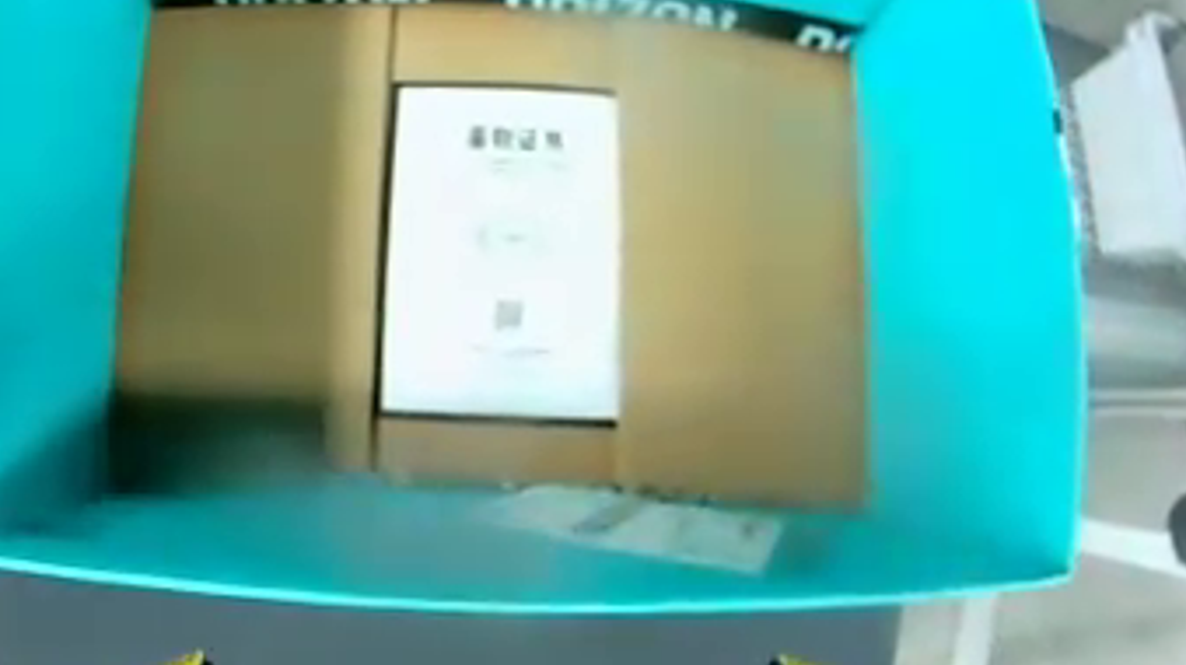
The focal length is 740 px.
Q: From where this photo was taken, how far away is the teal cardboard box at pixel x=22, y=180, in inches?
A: 9.7in.
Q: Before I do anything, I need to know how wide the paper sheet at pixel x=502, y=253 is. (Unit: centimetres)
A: 11.1cm.
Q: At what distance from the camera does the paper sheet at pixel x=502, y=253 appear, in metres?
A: 0.346m.
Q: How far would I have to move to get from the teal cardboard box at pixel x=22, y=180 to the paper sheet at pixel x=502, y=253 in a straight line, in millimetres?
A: 221mm.
